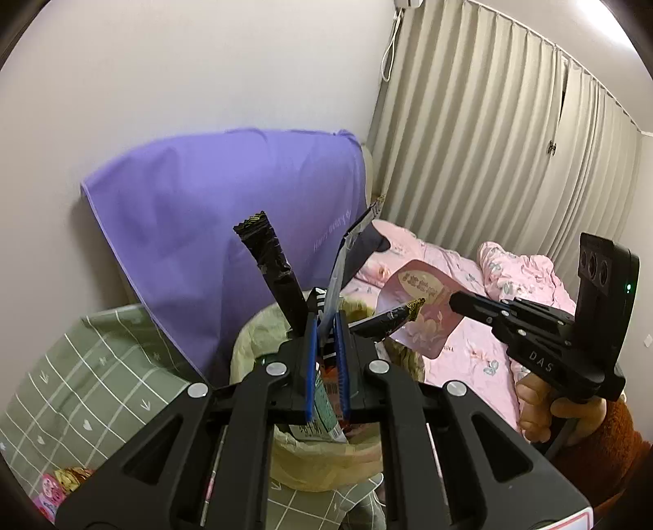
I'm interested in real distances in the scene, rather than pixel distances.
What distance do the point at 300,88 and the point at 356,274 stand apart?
735 millimetres

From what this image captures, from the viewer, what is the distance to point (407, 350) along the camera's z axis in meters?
0.29

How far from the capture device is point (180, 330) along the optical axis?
277 mm

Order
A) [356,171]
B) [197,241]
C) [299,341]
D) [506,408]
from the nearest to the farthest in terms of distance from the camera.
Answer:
1. [299,341]
2. [197,241]
3. [506,408]
4. [356,171]

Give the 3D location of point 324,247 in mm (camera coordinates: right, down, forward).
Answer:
(2, -42, 720)

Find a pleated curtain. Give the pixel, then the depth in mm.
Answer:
(510, 142), 1353 mm

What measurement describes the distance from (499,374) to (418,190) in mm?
1493

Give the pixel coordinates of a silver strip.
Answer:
(347, 252)

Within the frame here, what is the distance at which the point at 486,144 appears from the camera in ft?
4.78

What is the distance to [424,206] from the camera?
1.88m

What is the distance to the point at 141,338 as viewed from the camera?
278 millimetres

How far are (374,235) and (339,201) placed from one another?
460 millimetres

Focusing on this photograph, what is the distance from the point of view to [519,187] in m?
1.48

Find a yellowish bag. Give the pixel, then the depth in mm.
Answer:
(253, 338), 278 mm

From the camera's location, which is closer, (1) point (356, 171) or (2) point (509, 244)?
(1) point (356, 171)

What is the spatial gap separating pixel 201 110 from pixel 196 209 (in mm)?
184

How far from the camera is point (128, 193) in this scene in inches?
8.61

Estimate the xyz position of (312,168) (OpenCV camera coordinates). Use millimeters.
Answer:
(-27, -222, 569)

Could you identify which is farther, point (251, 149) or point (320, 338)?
point (251, 149)

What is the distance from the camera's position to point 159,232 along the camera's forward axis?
259mm
